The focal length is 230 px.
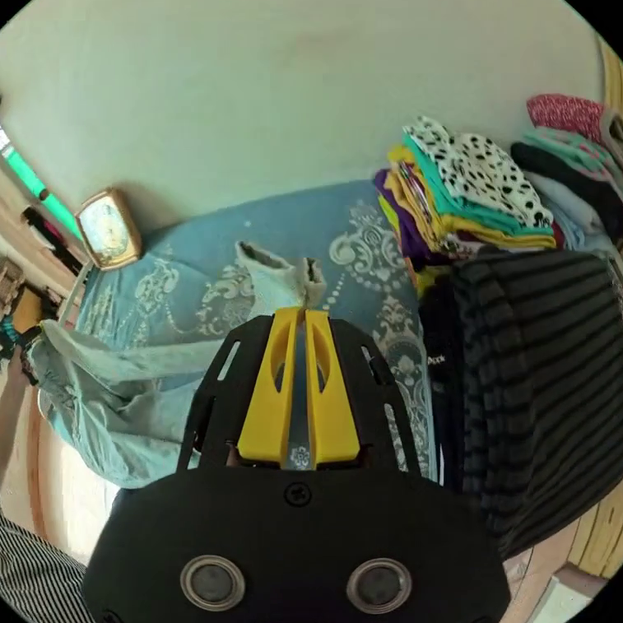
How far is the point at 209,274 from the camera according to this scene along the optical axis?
679 mm

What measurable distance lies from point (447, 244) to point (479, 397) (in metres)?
0.269

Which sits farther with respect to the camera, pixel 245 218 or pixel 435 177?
pixel 245 218

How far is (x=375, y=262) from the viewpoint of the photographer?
56.3cm

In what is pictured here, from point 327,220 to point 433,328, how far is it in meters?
0.464

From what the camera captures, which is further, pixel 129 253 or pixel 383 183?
pixel 129 253

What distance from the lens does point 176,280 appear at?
0.709m

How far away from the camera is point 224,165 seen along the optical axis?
69.7 centimetres

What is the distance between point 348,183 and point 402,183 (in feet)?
1.035

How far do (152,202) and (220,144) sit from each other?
16.37 inches

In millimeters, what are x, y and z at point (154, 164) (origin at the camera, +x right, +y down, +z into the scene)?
(-578, -558, 644)

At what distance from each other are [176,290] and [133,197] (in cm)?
52.6

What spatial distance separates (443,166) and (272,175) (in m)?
0.587

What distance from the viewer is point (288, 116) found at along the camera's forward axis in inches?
22.38

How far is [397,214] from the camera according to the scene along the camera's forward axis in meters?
0.483

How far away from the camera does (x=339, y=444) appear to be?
0.061 m

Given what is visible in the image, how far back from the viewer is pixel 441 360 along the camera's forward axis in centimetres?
31.6

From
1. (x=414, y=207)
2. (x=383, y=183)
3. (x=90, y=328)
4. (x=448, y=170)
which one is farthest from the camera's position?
(x=90, y=328)

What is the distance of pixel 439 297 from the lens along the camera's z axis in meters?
0.347

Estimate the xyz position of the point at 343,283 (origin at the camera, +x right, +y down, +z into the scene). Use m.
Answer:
(0.077, -0.068, 0.555)

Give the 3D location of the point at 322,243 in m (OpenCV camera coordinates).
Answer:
(0.030, -0.190, 0.632)

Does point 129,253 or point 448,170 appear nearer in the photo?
point 448,170

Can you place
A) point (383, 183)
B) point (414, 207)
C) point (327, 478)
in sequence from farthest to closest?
point (383, 183) → point (414, 207) → point (327, 478)
